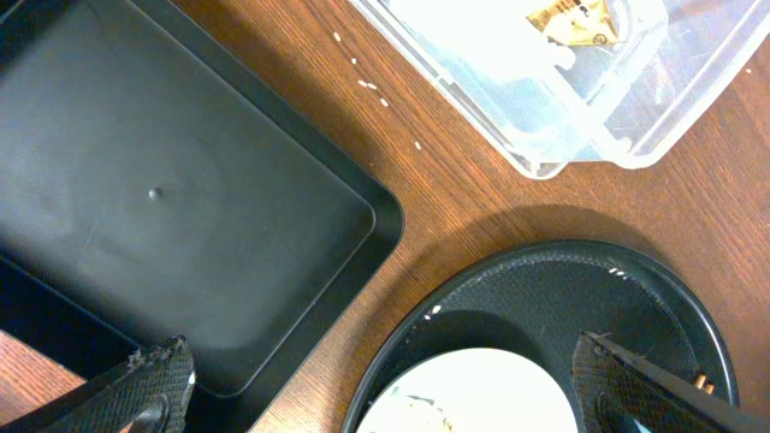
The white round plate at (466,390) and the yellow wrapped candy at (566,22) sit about 11.0 in from each other.
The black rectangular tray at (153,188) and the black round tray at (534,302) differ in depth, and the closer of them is the black rectangular tray.
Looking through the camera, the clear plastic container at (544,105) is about 8.9 in away.
